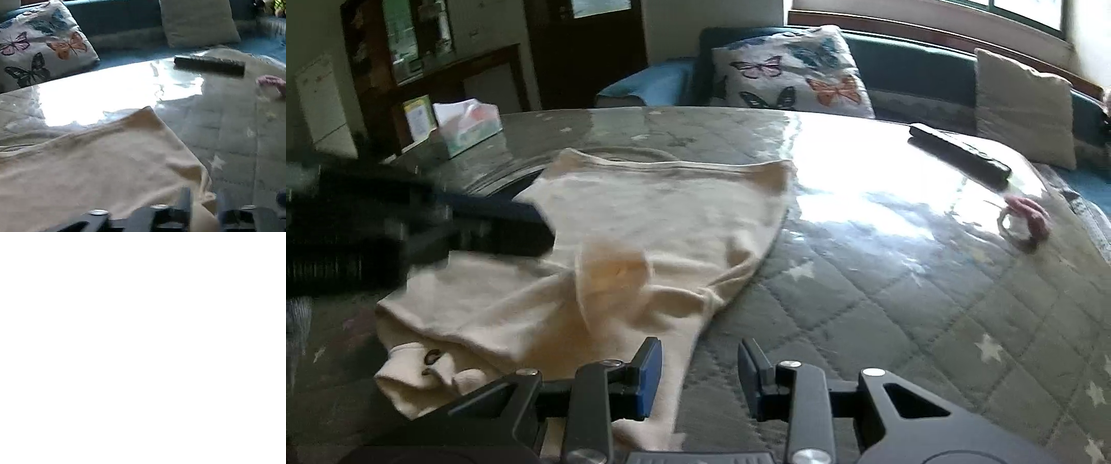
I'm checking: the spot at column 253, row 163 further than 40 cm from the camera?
nope
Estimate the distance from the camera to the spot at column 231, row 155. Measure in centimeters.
around 35.4 cm
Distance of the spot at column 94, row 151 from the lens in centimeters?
around 37.3 cm
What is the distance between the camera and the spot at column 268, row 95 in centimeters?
around 50.3 cm
